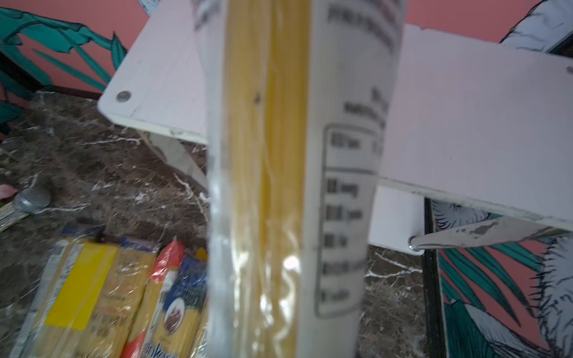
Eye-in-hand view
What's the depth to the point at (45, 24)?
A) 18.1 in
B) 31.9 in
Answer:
A
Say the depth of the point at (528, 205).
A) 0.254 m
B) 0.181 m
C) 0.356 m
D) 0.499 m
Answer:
B
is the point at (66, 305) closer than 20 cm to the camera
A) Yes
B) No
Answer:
B
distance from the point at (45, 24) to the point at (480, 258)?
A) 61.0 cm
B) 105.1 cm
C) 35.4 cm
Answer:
B
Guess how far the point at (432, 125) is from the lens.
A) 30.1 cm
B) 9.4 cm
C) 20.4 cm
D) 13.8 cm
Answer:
C
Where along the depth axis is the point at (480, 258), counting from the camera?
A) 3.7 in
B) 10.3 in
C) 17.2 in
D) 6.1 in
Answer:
C
